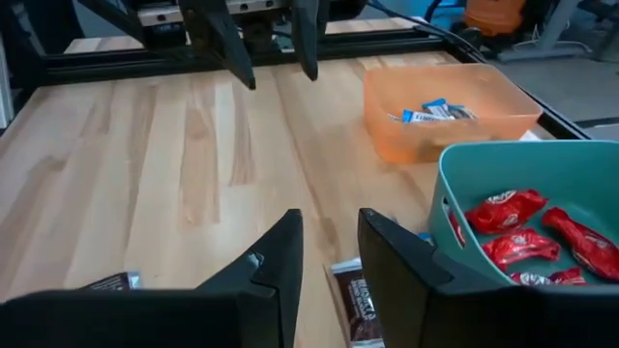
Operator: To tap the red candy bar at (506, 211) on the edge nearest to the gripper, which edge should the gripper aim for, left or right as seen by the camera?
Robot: Left.
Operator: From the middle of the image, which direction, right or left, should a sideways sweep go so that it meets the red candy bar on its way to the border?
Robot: Right.
